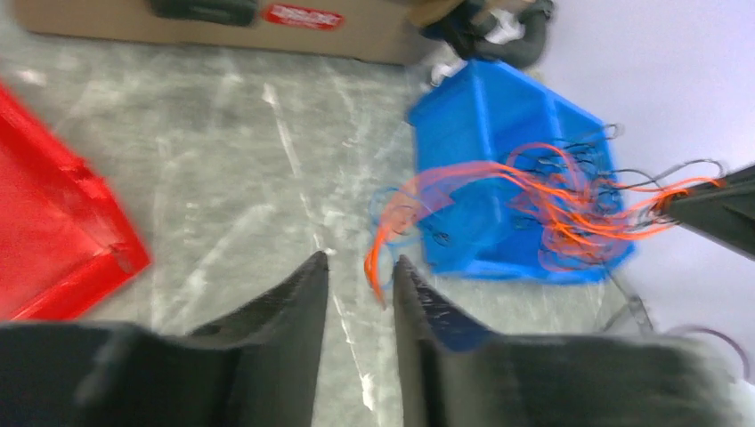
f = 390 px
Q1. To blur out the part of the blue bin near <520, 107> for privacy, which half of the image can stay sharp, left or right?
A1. left

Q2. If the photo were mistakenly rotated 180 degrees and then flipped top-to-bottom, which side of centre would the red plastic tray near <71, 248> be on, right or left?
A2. right

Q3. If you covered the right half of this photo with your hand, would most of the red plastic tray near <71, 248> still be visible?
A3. yes

